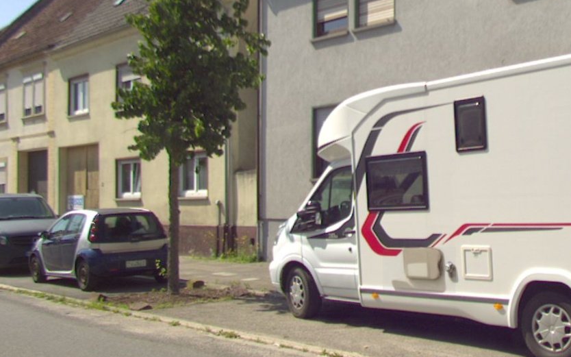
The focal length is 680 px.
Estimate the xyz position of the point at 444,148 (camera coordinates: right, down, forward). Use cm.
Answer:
(165, -30, 690)

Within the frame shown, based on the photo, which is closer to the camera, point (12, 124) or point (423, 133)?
point (423, 133)

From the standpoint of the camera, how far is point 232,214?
18415 millimetres

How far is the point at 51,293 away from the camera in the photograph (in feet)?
45.6

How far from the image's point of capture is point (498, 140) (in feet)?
20.9

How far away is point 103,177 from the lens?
24147mm

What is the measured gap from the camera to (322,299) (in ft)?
28.8

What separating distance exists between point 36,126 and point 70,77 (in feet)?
11.2

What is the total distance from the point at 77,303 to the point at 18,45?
2447 centimetres

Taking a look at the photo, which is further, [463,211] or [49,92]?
[49,92]

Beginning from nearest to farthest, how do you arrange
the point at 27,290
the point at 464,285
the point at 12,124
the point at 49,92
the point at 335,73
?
the point at 464,285
the point at 27,290
the point at 335,73
the point at 49,92
the point at 12,124

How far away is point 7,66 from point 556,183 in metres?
28.7

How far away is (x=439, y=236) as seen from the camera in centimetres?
702

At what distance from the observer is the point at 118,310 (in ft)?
36.8

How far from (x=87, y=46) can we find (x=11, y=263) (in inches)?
401

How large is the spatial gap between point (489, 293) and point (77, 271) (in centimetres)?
901

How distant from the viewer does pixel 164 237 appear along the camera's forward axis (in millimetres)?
13909

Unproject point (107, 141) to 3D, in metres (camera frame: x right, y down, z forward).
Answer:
(-5.71, -1.18, 23.99)

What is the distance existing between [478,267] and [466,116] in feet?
4.91

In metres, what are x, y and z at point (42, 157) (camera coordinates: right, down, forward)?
(-9.37, -0.80, 29.21)

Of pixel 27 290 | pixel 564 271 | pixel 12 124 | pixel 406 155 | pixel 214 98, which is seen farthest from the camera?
pixel 12 124

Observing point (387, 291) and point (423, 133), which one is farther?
point (387, 291)

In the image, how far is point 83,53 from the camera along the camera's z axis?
82.7 feet
